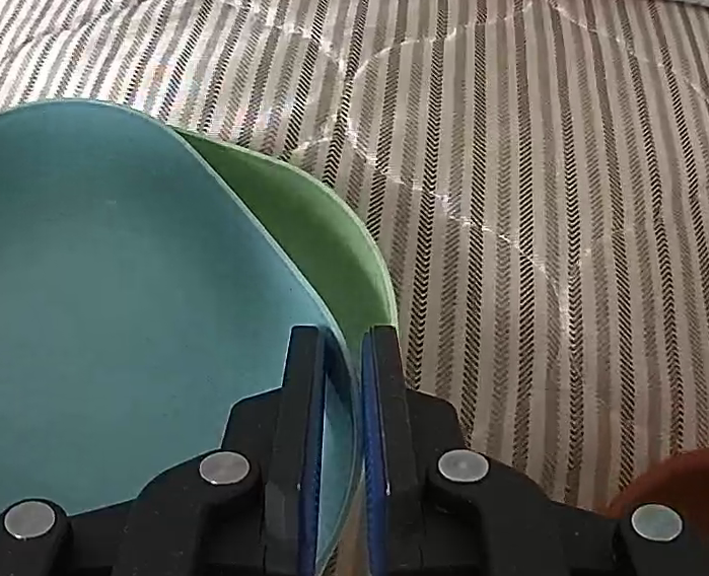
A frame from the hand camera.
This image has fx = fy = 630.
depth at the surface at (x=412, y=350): 17.4 centimeters.
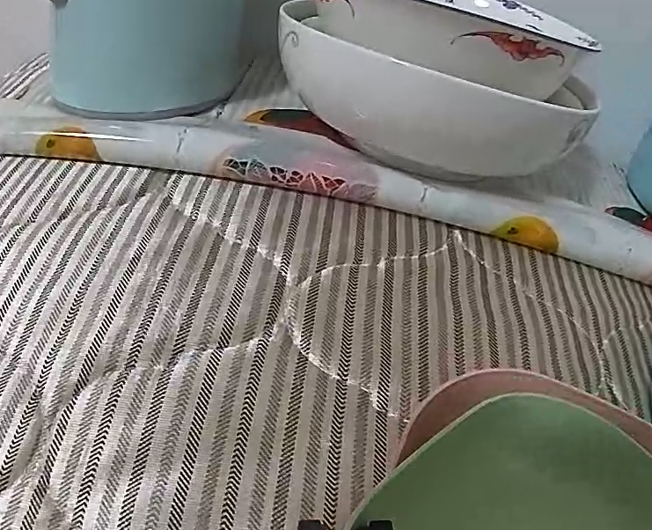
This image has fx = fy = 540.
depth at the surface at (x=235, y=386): 18.7 centimeters.
